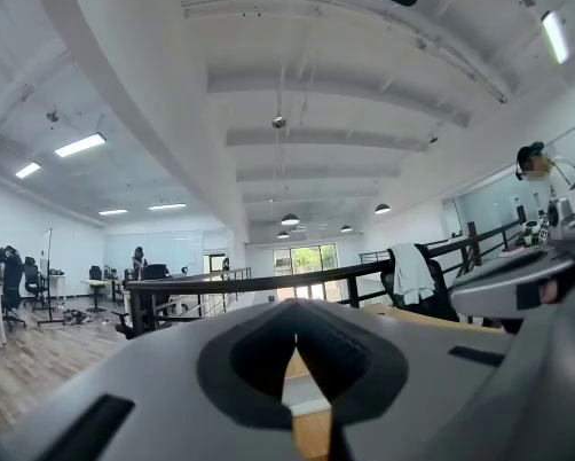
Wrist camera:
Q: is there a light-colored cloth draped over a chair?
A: yes, there is
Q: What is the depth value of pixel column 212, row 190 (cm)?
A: Depth: 282 cm.
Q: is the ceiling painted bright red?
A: no, it's white
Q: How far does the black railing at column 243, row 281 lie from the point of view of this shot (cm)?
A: It's about 113 cm away.
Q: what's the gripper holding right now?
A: nothing
